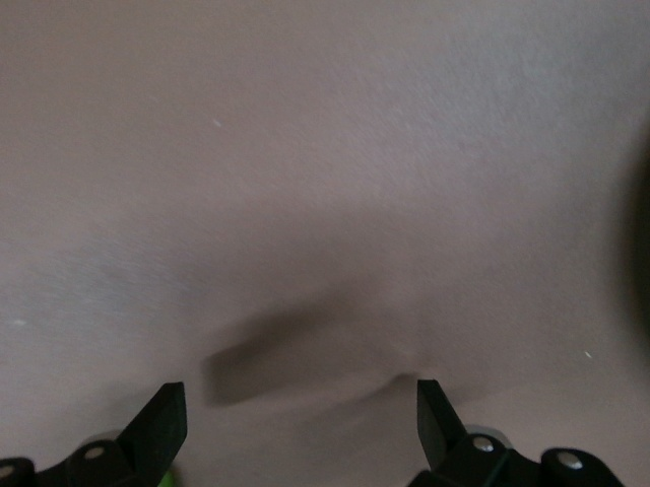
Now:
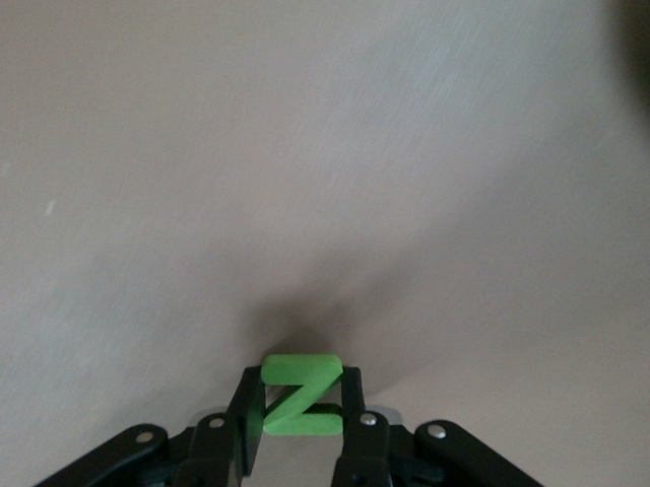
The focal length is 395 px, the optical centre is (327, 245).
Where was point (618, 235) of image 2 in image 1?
[592, 444]
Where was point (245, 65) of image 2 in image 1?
[232, 213]
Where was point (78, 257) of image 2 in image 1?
[45, 366]
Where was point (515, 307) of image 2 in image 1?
out of view
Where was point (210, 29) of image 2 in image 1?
[203, 172]
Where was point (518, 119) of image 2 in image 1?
[506, 311]
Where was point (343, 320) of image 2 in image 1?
[291, 472]
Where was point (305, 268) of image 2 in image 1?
[261, 417]
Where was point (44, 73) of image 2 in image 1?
[37, 189]
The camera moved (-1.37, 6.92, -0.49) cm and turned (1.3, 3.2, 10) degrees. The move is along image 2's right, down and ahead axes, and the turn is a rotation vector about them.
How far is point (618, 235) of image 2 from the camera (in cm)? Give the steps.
In image 1: (592, 444)
Lens distortion: small
With the camera's turn undone = (592, 444) rotated by (-1.3, -3.2, -10) degrees = (594, 402)
Shift in y = 402 - 235 = 167 px
Pixels from centre = 402 - 245 = 157 px
Depth = (focal length * move down - pixels from centre * move ahead) / shift = (395 * 6.92 - 157 * (-0.49)) / 167 = (2733.4 - (-76.93)) / 167 = 2810.33 / 167 = 16.8 cm
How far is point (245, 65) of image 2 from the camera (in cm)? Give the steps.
In image 1: (232, 213)
Lens distortion: small
With the camera's turn undone = (232, 213) rotated by (-1.3, -3.2, -10) degrees = (205, 241)
Shift in y = 241 - 65 = 176 px
Pixels from centre = 241 - 245 = -4 px
Depth = (focal length * move down - pixels from centre * move ahead) / shift = (395 * 6.92 - (-4) * (-0.49)) / 176 = (2733.4 - 1.96) / 176 = 2731.44 / 176 = 15.5 cm
